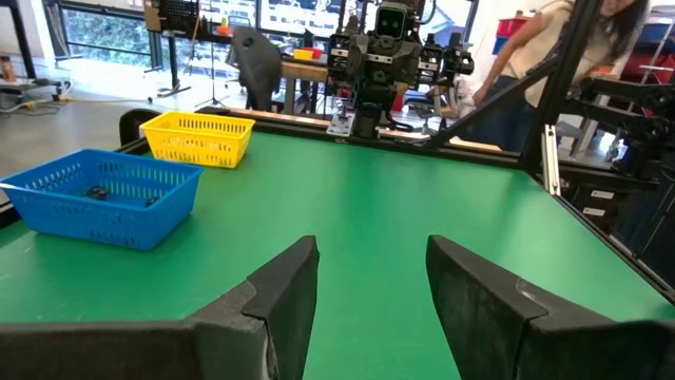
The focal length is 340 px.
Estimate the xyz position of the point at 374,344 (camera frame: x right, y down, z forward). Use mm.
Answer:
(29, 128, 288)

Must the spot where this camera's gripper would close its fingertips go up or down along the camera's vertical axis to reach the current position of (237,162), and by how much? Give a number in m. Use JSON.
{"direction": "up", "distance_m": 0.071}

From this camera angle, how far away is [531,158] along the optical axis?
69.6cm

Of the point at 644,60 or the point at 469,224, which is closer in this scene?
the point at 469,224

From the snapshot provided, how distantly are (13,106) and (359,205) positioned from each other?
349.5 centimetres

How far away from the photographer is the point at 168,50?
369.1 centimetres

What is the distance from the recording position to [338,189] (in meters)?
0.536

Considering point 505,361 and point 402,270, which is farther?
point 402,270

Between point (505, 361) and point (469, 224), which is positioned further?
point (469, 224)

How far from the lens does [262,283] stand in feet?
0.238

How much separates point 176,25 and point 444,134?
3547 millimetres

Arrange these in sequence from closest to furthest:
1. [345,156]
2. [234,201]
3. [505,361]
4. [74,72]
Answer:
1. [505,361]
2. [234,201]
3. [345,156]
4. [74,72]

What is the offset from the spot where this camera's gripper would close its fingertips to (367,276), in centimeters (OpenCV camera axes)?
(1.8, 6.9, 25.3)

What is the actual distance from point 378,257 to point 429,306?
84 millimetres

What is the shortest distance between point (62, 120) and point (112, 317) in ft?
10.383

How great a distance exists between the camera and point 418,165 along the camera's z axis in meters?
0.670

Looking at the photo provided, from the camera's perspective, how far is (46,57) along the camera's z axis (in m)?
3.626

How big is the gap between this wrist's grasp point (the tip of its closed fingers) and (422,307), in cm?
25.0

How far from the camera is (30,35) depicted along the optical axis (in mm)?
3473

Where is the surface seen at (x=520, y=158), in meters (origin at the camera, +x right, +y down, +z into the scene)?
(0.374, -0.072, 0.709)

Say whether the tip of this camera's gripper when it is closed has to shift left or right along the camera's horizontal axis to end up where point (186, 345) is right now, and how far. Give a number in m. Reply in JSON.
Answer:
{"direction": "left", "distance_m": 0.026}

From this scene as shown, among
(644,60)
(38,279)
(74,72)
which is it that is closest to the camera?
(38,279)

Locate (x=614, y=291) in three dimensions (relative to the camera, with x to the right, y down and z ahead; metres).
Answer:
(0.317, 0.114, 0.391)

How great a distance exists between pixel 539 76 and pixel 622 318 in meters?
0.462

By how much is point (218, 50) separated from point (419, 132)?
3.534m

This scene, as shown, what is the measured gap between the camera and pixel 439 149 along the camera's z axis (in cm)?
72.6

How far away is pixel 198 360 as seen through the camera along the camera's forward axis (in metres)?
0.037
